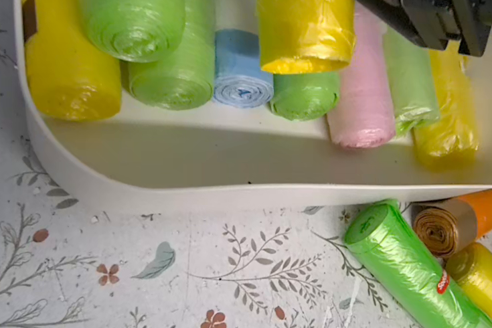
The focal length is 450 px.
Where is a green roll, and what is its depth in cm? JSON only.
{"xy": [381, 240], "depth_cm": 32.4}
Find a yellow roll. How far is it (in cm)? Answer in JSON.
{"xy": [73, 75], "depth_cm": 22.1}
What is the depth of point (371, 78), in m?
0.33
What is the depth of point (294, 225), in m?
0.33
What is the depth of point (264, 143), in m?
0.32
